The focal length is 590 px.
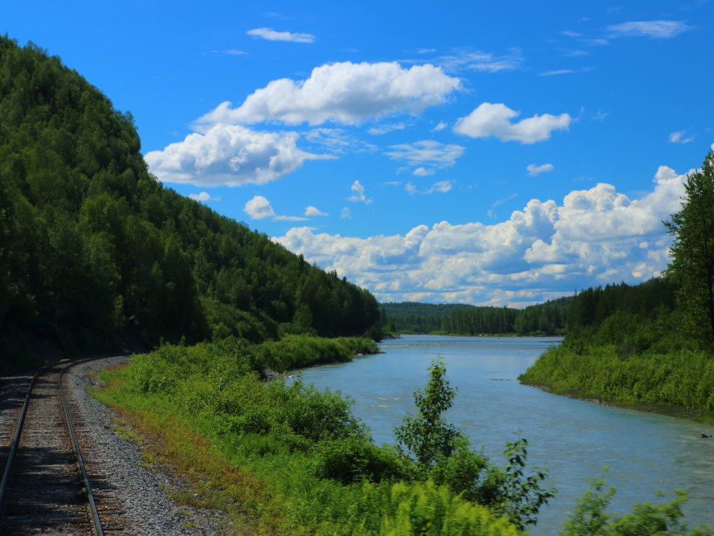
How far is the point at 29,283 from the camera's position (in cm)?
5228

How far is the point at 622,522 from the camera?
30.6 feet

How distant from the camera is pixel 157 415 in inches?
947

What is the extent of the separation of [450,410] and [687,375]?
48.2 feet

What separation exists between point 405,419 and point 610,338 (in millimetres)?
45529

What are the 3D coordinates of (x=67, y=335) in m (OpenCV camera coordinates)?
(-28.03, 6.54, 57.09)

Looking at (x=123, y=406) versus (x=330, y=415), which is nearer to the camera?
(x=330, y=415)

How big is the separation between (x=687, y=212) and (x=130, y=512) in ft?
146

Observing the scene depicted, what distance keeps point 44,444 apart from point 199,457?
4710 millimetres

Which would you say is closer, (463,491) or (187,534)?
(187,534)

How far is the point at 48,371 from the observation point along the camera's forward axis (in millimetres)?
38290

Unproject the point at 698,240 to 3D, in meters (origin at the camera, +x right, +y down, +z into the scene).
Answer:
(24.87, -1.99, 42.83)

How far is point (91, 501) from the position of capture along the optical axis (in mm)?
11745

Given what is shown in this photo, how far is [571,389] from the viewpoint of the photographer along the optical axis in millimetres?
45404

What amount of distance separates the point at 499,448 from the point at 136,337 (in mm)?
63105

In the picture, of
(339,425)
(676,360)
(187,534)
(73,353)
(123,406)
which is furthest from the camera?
(73,353)

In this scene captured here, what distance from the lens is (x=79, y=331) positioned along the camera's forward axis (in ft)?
199

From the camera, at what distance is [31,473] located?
1402 cm

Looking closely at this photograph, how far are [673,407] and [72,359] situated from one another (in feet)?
153

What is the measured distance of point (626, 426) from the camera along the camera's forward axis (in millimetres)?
31080

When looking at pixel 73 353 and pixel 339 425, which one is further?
pixel 73 353

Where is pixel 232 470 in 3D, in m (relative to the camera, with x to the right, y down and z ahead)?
(-3.29, 5.35, 15.55)

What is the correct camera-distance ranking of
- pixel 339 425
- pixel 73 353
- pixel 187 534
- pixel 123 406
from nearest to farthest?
pixel 187 534 < pixel 339 425 < pixel 123 406 < pixel 73 353
